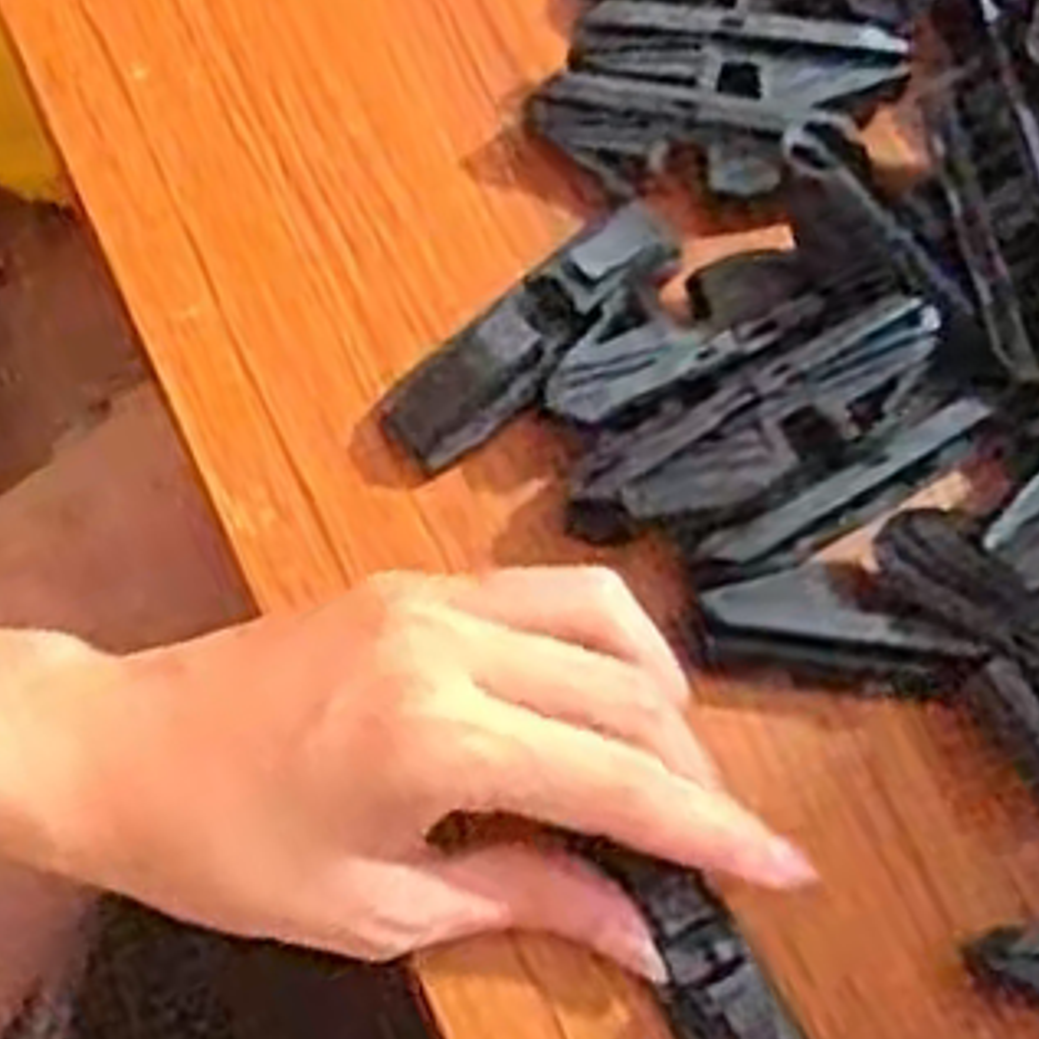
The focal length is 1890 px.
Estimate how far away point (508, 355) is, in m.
0.39
